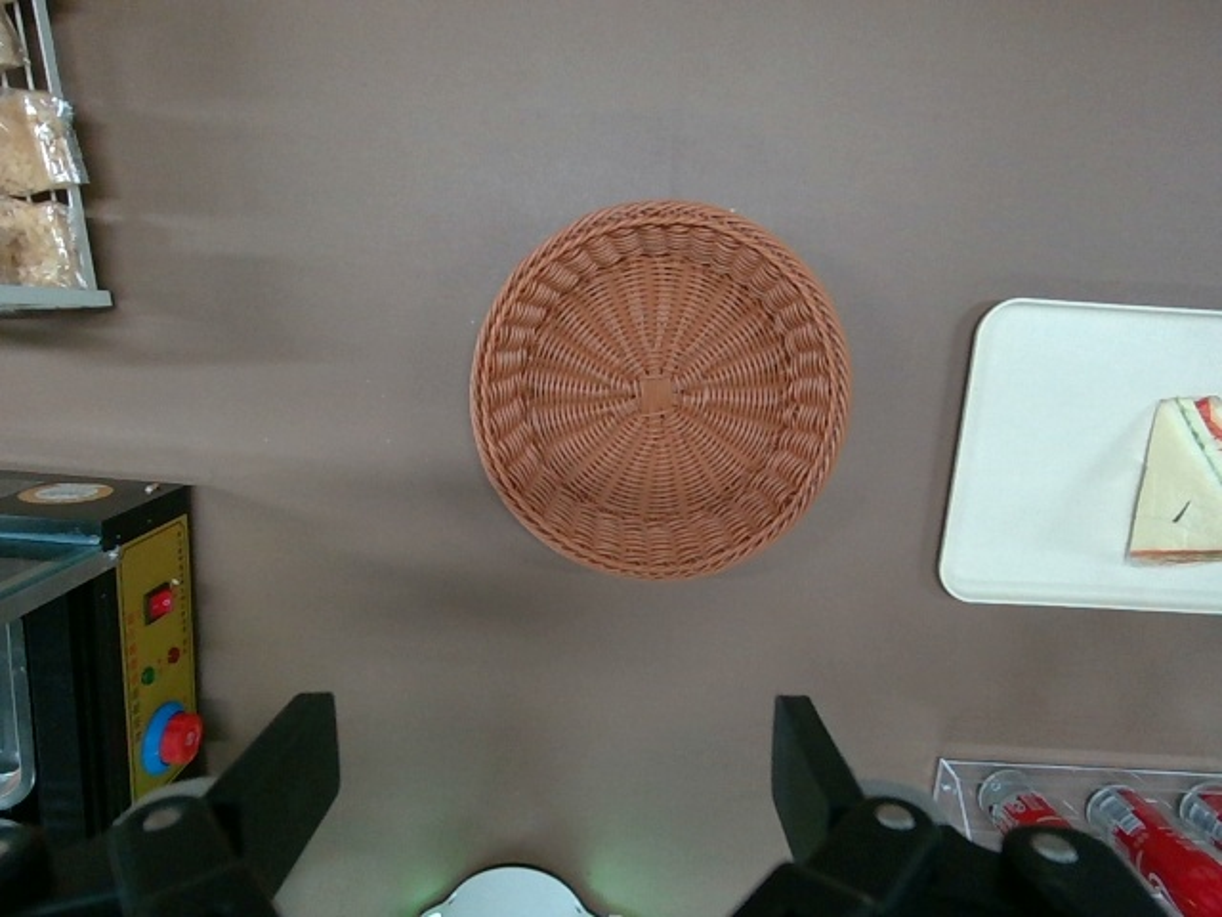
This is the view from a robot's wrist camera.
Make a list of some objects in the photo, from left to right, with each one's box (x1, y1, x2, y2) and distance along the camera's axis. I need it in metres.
1. black yellow machine: [0, 472, 202, 844], 0.547 m
2. round wicker basket: [472, 201, 850, 579], 0.615 m
3. white rectangular tray: [939, 300, 1222, 613], 0.630 m
4. red soda can: [978, 768, 1071, 835], 0.686 m
5. red soda can: [1086, 785, 1222, 917], 0.658 m

